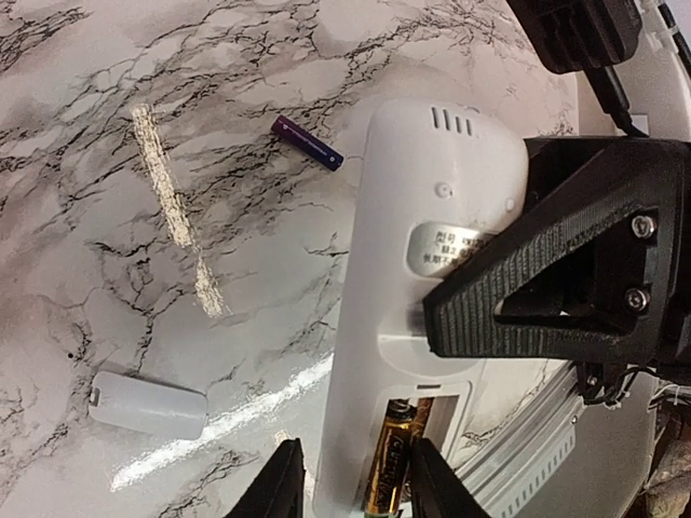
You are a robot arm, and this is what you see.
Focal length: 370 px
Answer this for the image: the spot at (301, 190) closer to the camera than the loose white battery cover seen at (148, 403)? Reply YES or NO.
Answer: NO
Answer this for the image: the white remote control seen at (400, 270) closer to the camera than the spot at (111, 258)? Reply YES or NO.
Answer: YES
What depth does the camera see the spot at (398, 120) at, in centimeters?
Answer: 7.6 cm or so.
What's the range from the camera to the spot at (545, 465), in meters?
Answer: It's about 0.309 m away.
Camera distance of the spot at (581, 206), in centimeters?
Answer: About 7.2 cm from the camera.
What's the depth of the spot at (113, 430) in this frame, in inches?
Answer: Maybe 5.8 in.
